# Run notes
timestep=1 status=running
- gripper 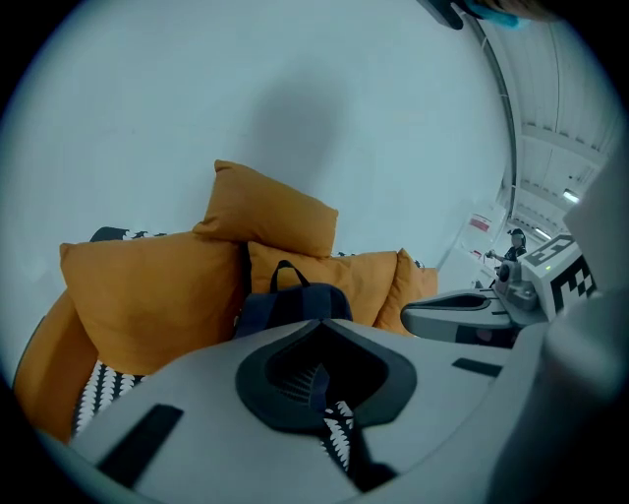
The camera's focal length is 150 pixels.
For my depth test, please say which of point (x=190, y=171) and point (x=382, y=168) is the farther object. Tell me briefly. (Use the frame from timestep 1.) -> Point (x=382, y=168) is more distant.
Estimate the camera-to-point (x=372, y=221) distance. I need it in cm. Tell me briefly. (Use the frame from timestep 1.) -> It's roughly 56.2 centimeters from the lens.
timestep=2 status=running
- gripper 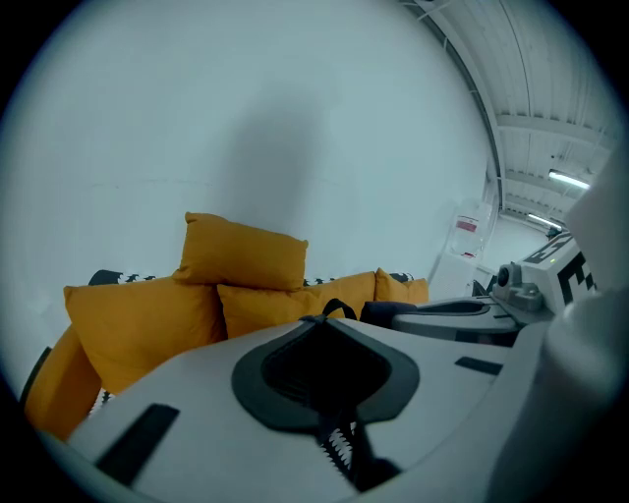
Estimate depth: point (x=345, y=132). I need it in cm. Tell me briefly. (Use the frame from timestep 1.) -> 36.9 centimeters from the camera.
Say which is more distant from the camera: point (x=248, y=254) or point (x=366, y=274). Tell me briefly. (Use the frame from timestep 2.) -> Point (x=366, y=274) is further away.
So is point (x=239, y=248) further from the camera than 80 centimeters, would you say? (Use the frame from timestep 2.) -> no
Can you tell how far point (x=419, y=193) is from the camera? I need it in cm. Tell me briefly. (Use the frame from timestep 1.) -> Roughly 59.2 centimeters.
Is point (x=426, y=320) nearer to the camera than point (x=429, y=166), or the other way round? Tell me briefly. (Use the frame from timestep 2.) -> Point (x=426, y=320), by the look of it.
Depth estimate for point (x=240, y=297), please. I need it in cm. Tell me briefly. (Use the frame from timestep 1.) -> 33.6 centimeters from the camera.
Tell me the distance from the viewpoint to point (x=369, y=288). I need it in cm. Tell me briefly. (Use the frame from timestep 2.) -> Maybe 52.7 centimeters.
